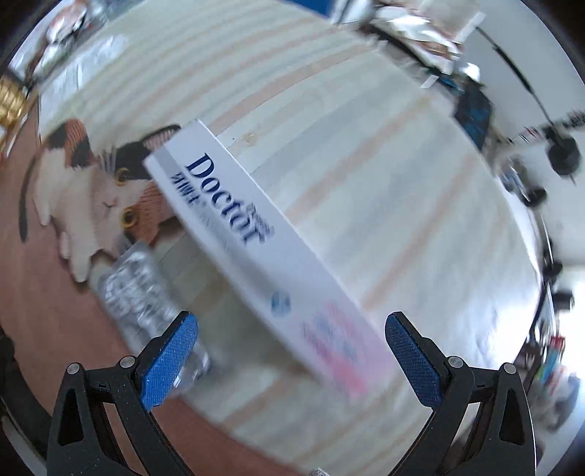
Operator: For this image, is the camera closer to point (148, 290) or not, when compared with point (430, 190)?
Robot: yes
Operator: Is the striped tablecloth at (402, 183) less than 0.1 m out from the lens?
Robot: no
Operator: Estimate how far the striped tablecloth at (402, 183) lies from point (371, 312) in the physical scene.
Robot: Looks like 0.115 m.
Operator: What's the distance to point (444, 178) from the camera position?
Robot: Around 0.187 m.
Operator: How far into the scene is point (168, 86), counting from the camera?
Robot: That's 0.162 m.
